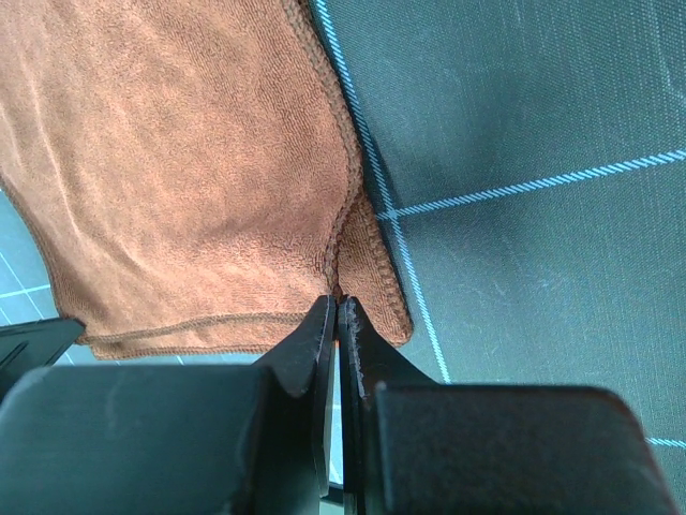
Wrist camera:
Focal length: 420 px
(1) How far does the point at (222, 341) sit from the point at (341, 99)? In m, please.
Solution: 0.180 m
(2) Can you tell how far the point at (287, 367) is from the camera? In m, please.
Solution: 0.084 m
(3) Camera distance of the point at (222, 341)? In m, please.
Solution: 0.272 m
(4) Could you estimate how far the point at (341, 99) is from the camera? In m, please.
Solution: 0.157 m
(5) how far away is the point at (221, 32) from the camera in this shot
In m, please.
Solution: 0.173 m
(6) Is the point at (307, 147) or is the point at (11, 199) the farther one from the camera?
Solution: The point at (11, 199)
